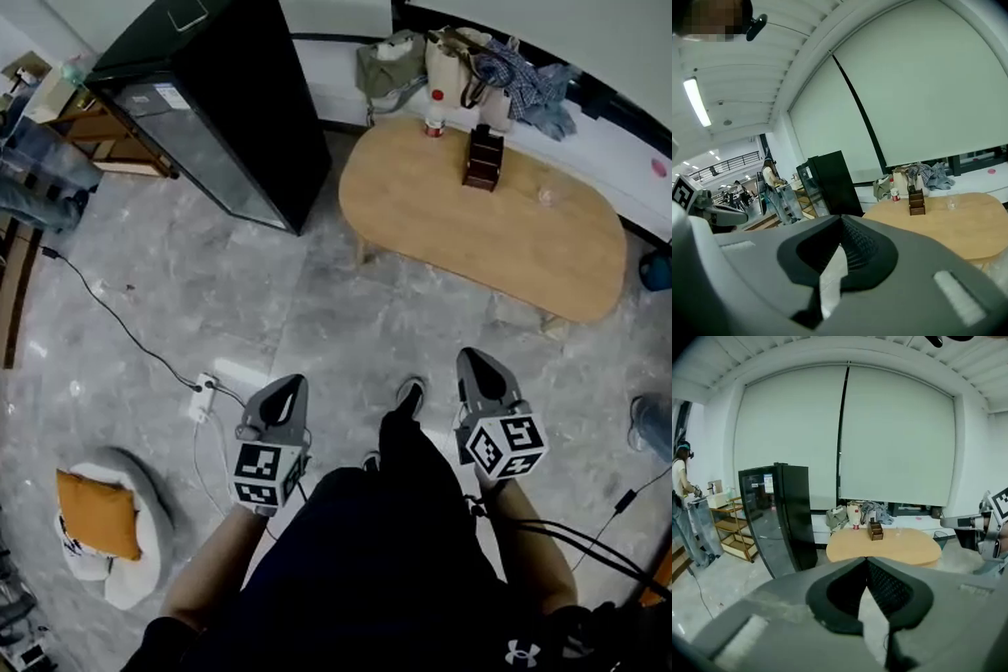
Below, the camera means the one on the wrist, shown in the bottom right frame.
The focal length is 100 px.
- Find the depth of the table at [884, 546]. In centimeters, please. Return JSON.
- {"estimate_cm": 75.5}
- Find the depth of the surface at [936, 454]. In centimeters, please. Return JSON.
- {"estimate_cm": 102.4}
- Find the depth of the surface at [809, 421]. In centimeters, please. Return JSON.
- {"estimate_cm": 112.4}
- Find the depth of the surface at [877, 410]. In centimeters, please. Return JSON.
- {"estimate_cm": 101.6}
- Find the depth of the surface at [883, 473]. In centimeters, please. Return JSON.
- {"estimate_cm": 126.1}
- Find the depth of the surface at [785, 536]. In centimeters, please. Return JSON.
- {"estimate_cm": 68.8}
